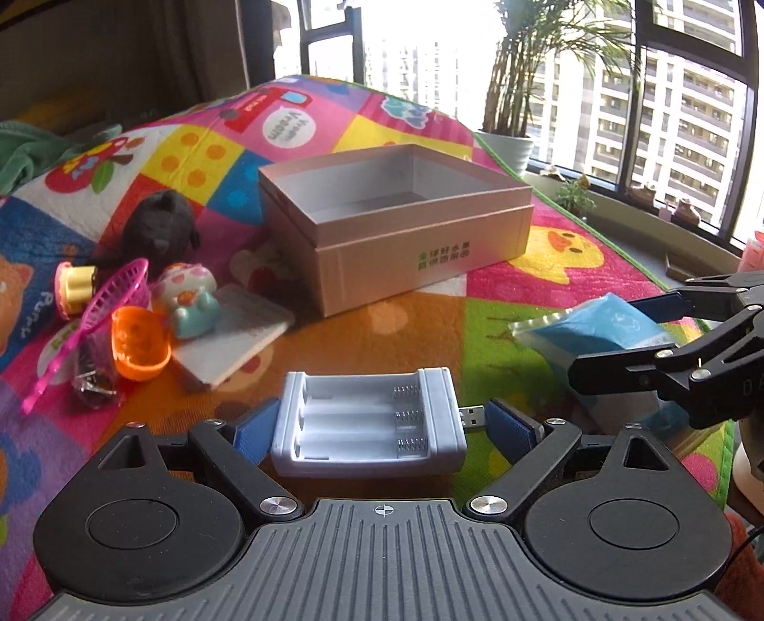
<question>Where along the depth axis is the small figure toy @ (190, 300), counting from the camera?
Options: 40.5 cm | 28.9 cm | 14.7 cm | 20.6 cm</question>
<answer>20.6 cm</answer>
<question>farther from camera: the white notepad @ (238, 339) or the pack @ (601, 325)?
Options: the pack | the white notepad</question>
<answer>the white notepad</answer>
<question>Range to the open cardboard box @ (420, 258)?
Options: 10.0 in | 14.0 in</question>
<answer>10.0 in</answer>
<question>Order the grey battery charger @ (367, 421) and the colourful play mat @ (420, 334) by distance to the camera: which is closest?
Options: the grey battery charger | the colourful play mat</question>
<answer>the grey battery charger</answer>
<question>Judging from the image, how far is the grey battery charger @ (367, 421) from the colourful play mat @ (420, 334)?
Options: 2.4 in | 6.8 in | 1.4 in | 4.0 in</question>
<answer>4.0 in</answer>
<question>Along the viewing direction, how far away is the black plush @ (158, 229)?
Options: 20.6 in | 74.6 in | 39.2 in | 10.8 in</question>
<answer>10.8 in</answer>
